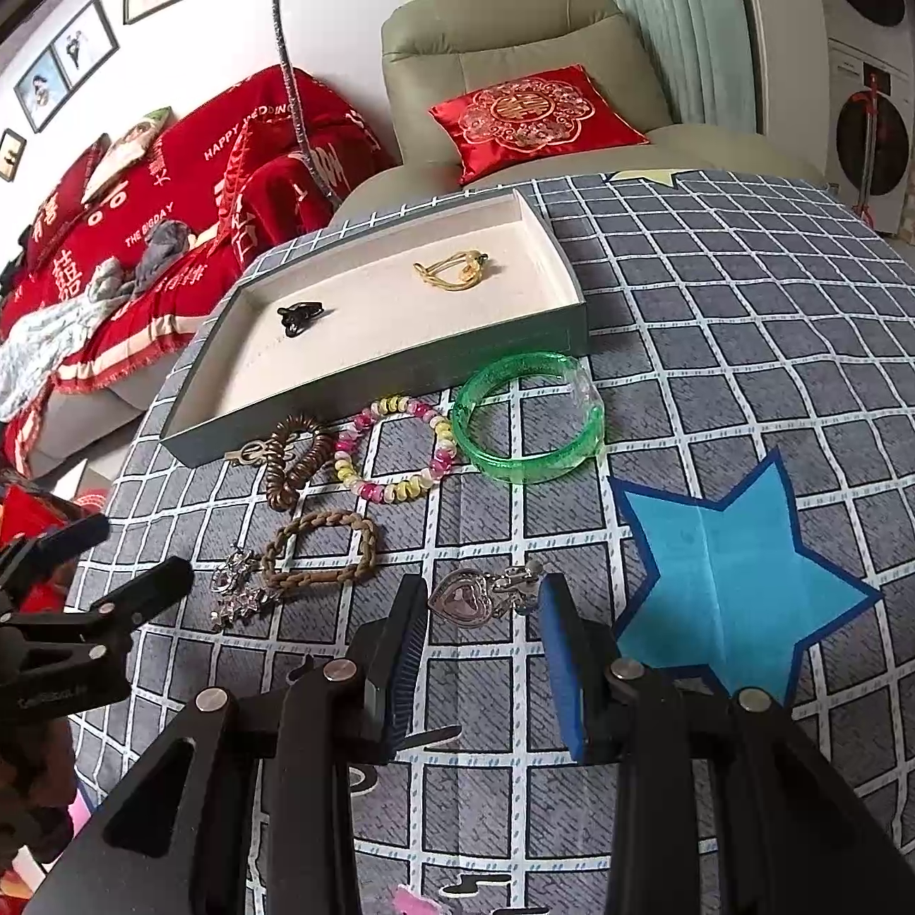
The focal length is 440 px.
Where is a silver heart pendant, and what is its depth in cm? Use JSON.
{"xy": [474, 598], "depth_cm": 17.1}
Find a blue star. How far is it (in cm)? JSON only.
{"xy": [725, 570], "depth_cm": 15.0}
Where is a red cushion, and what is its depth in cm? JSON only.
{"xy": [528, 116], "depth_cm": 68.9}
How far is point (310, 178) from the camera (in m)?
0.74
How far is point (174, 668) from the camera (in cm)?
18.3
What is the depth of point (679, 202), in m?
0.32
